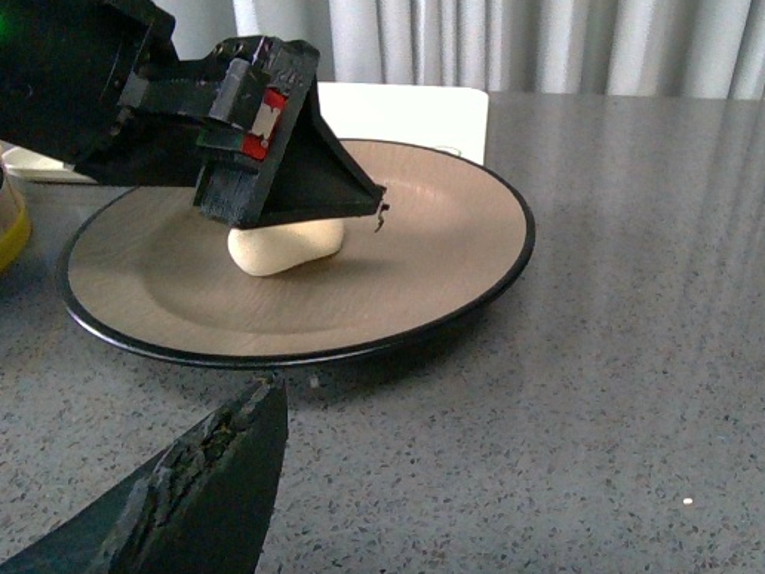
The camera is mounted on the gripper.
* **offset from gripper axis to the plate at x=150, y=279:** left: 15.7 cm, then down: 7.6 cm
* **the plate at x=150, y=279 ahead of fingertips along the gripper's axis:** 15.8 cm
